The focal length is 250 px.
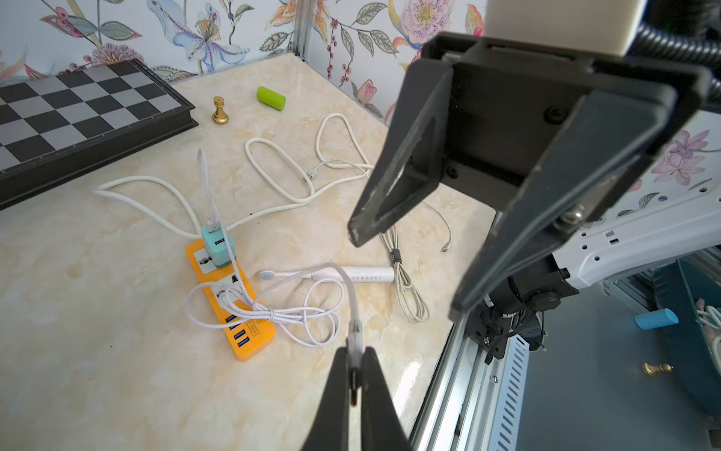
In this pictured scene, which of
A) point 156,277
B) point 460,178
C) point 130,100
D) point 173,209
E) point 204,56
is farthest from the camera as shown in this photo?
point 204,56

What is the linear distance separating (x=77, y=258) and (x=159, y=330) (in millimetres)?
138

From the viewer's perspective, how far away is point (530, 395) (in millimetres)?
410

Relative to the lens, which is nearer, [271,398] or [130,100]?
[271,398]

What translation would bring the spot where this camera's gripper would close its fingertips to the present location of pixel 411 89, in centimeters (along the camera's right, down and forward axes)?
(2.3, -10.3, 1.3)

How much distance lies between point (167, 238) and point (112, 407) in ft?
0.616

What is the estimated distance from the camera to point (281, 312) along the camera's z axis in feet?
1.152

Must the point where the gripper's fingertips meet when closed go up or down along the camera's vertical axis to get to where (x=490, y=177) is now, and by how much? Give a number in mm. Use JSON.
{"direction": "up", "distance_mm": 70}

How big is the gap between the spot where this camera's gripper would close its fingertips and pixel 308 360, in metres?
0.280

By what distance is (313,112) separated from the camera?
0.622 m

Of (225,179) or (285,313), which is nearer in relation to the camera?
(285,313)

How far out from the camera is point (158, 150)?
43.4cm

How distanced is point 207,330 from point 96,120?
0.351 metres

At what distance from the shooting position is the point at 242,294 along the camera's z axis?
1.066 feet

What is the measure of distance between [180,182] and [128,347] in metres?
0.233

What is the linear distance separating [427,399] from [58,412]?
41.5 cm

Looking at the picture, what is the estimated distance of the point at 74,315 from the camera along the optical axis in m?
0.288

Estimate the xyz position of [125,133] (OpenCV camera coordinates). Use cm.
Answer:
(-36.1, -12.5, 39.4)

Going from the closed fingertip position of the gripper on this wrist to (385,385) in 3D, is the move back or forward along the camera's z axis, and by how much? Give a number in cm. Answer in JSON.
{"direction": "back", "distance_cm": 2.0}

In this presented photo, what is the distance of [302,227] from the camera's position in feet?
1.447

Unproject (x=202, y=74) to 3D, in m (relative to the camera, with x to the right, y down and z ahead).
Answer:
(-0.369, -0.325, 0.604)

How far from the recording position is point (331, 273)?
0.394 metres

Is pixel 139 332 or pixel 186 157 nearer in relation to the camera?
pixel 139 332

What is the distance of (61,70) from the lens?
1.339 feet

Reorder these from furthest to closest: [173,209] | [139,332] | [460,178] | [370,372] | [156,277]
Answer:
[173,209]
[156,277]
[139,332]
[460,178]
[370,372]

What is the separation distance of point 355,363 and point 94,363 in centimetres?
35.3

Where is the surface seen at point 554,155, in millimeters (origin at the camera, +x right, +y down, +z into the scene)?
(60, -18, 77)
